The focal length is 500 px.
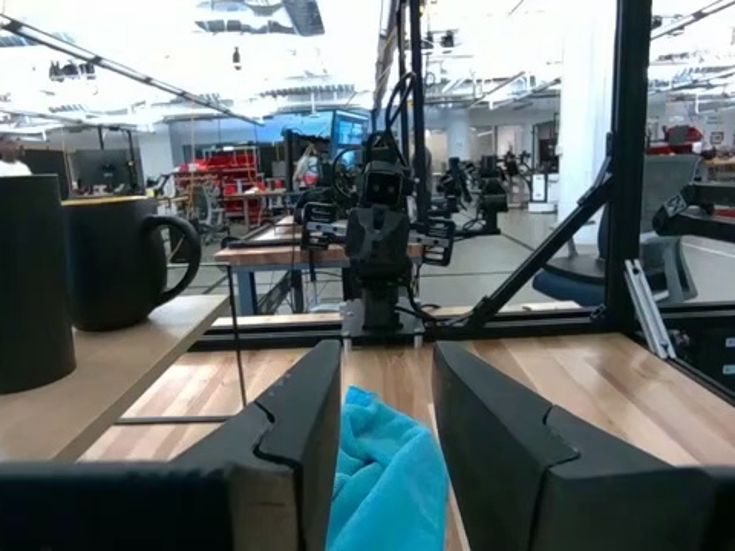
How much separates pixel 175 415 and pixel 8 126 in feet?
19.997

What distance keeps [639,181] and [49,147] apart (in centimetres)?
610.4

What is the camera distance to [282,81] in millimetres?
5355

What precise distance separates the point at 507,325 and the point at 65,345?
63.0cm

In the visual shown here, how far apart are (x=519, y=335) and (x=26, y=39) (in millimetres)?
5890

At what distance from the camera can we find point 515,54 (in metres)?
5.250

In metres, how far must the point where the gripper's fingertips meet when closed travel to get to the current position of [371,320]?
0.679

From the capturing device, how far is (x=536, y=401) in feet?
0.256

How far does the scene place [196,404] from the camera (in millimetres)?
601

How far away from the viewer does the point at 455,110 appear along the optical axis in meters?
5.487

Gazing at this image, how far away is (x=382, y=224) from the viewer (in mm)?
705

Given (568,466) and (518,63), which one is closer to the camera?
(568,466)

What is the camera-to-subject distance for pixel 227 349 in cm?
78.9

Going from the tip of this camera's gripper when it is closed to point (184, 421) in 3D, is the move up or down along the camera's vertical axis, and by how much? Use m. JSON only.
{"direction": "down", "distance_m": 0.148}

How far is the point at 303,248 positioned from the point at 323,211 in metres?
0.159

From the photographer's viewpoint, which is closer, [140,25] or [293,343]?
[293,343]

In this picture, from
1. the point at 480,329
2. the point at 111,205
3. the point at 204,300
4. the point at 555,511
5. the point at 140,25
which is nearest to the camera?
the point at 555,511

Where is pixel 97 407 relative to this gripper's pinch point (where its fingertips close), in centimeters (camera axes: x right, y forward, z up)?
(-16.2, 16.9, -5.7)

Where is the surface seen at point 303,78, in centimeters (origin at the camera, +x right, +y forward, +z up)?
(-69.3, 535.3, 212.8)

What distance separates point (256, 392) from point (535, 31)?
5.588 m

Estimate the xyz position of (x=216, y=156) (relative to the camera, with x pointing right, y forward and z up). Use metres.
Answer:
(-1.710, 5.553, 1.340)

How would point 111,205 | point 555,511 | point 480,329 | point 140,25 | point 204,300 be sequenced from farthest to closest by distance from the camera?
point 140,25
point 480,329
point 204,300
point 111,205
point 555,511

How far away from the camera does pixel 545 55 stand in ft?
17.117

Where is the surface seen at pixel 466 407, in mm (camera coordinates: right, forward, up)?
(17, 85, -23)

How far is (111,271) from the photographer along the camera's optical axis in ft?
1.303

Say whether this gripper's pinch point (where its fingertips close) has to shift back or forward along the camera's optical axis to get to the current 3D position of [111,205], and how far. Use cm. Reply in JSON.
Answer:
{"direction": "forward", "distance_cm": 28.3}
